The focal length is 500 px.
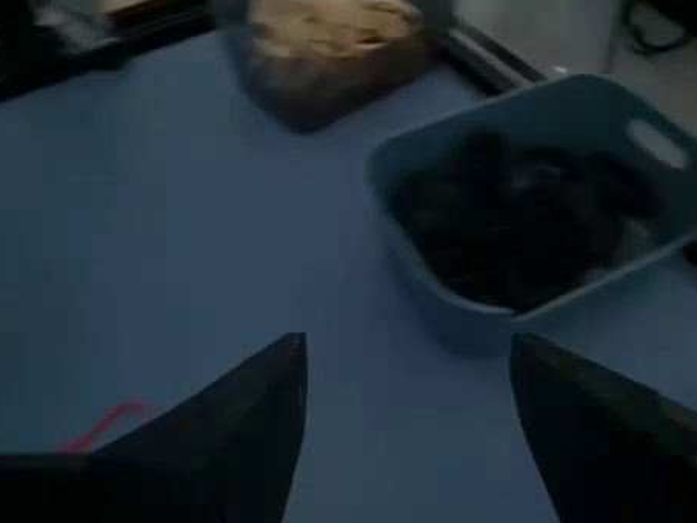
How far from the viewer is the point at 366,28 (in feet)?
1.456

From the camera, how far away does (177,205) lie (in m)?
0.414

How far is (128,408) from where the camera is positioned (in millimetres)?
312

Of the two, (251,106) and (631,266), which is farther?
(251,106)

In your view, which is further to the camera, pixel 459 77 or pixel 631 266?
pixel 459 77

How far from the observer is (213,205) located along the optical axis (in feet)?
1.347

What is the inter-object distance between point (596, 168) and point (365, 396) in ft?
0.759

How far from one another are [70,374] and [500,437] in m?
0.274

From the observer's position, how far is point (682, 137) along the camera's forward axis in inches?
12.22

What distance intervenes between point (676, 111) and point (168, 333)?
1.885 metres

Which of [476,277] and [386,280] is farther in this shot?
[386,280]

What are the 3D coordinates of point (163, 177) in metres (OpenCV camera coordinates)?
(-0.158, -0.072, 0.435)

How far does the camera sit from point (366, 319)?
33.7 cm

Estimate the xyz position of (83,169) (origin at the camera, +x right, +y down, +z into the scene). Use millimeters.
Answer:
(-233, -81, 449)

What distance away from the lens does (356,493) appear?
27.2 centimetres

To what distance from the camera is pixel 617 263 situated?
0.339 m

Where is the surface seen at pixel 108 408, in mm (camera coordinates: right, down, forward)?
(-148, 91, 313)

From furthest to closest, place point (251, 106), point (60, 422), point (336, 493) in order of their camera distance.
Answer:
point (251, 106), point (60, 422), point (336, 493)

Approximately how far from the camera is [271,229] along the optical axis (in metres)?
0.390

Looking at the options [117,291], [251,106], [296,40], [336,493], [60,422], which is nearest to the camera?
[336,493]

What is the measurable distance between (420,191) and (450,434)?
6.05 inches

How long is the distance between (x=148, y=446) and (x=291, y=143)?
411 millimetres

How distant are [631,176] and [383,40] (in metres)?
0.237
